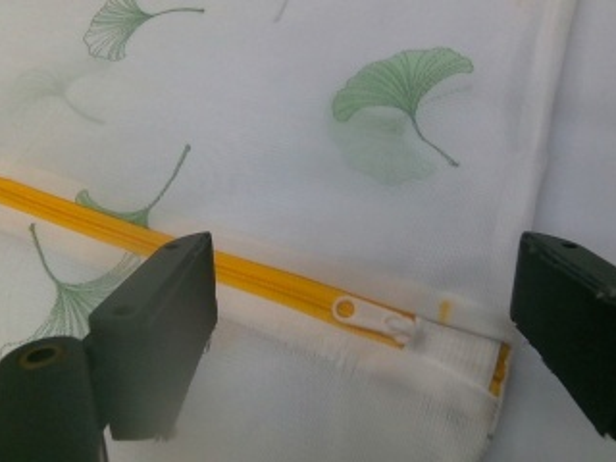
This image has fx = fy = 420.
**the camera and pixel x=412, y=274 more than 80 mm apart? True or false?**
True.

**Tell me the distance from the viewpoint to pixel x=4, y=339. In millimeters, please.**
155 mm.

**What's the distance from my viewpoint to pixel x=432, y=412 in millimeters?**
117 mm.

**What distance is pixel x=312, y=362 from the camera at in millimeters?**
129 mm.

**How far away does pixel x=357, y=299 sit from the point where this was shot in millimeters?**
133 mm.

